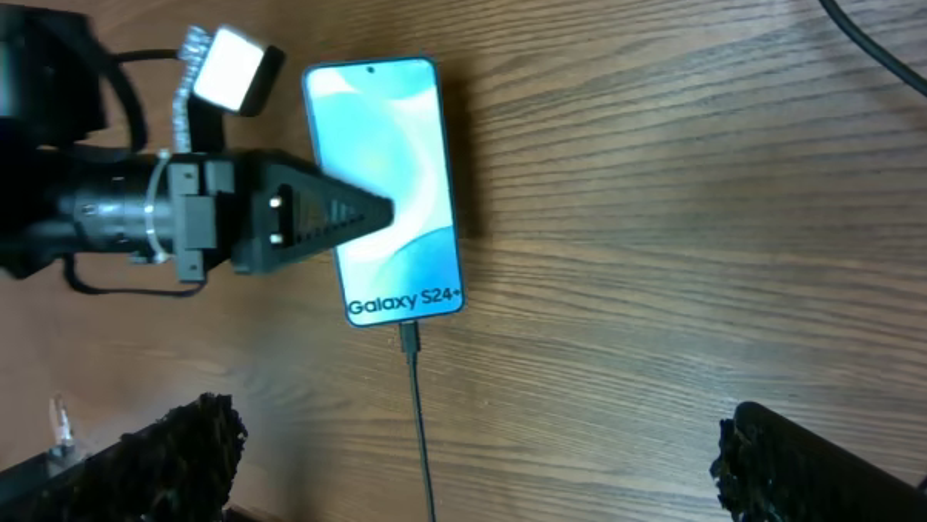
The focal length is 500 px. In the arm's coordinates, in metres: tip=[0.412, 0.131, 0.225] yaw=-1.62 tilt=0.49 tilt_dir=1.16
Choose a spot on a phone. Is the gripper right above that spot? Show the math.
Phone: at (391, 137)
Going straight down, the gripper lands at: (664, 213)
Error right in the image ≈ -0.146 m
Error up in the image ≈ 0.042 m
Image right, in the arm's axes = (cos(yaw), sin(yaw)) = (cos(-1.62), sin(-1.62)) = (-0.049, -0.999)
Image up, in the arm's axes = (-sin(yaw), cos(yaw)) = (0.999, -0.049)
Move = error right * image right + error up * image up = -0.146 * (-0.049, -0.999) + 0.042 * (0.999, -0.049) = (0.049, 0.144) m
New position = tip + move = (0.412, 0.131) + (0.049, 0.144) = (0.461, 0.275) m
Distance to move = sqrt(0.049^2 + 0.144^2) = 0.152 m
Lined up (within 0.02 m)? 0.152 >= 0.02, so no
